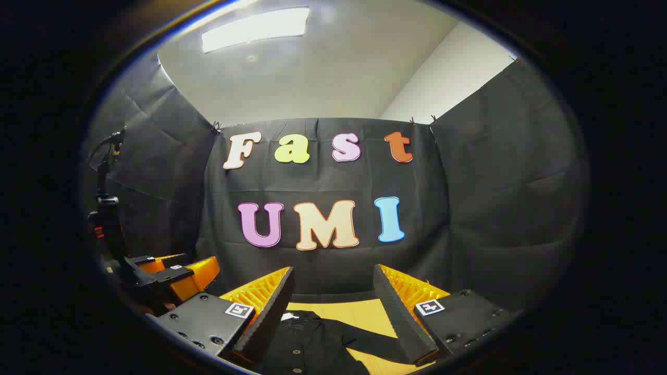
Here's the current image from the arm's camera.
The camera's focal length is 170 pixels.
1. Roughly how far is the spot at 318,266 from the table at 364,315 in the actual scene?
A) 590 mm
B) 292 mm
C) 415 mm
C)
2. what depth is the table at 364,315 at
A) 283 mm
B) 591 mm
B)
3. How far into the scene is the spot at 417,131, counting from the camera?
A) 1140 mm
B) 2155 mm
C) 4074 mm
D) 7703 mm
A)
